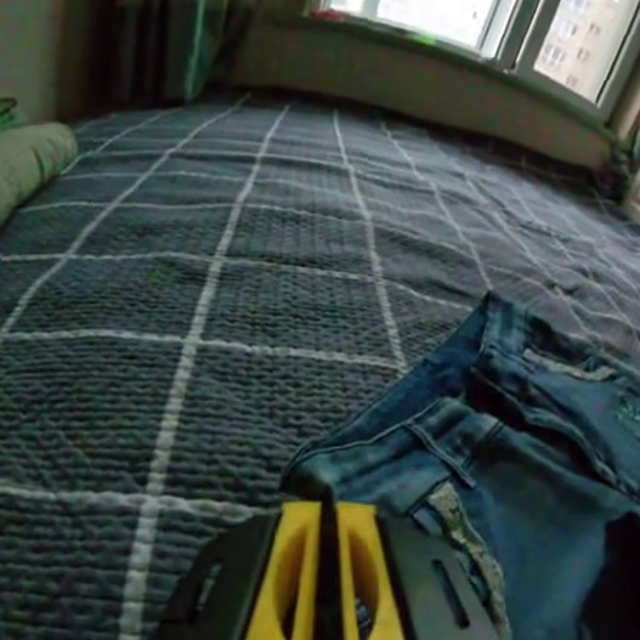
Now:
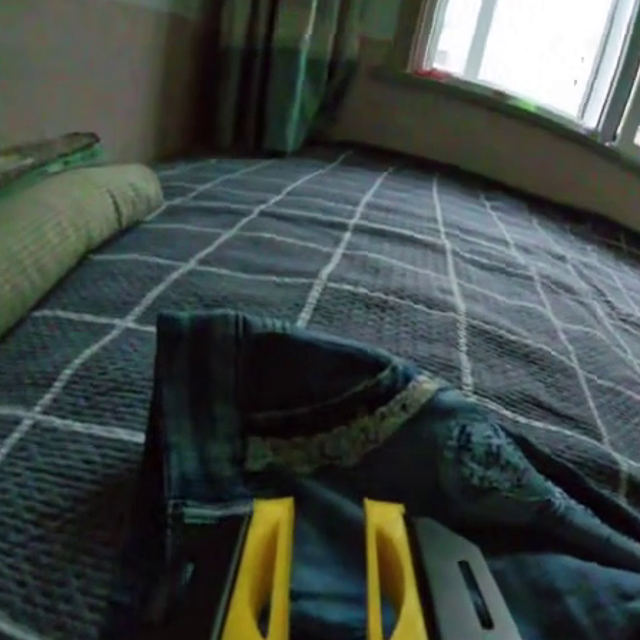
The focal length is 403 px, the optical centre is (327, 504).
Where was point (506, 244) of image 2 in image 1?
[407, 166]
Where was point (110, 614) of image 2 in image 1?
[111, 456]
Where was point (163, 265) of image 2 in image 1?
[91, 207]
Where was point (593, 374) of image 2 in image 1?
[492, 265]
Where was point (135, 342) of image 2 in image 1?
[80, 268]
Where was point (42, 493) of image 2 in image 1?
[26, 386]
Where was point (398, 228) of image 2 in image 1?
[304, 157]
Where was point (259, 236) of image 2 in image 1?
[175, 174]
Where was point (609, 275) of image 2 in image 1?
[509, 190]
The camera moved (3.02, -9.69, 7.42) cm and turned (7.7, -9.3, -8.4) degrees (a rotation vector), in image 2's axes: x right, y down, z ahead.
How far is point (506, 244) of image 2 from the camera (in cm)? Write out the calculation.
Match in image 1: (407, 166)
Lens distortion: too large to triangulate
Depth by eye ≈ 101.0 cm
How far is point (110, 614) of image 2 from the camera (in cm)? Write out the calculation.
Match in image 1: (111, 456)
Lens distortion: too large to triangulate
Depth by eye ≈ 25.7 cm
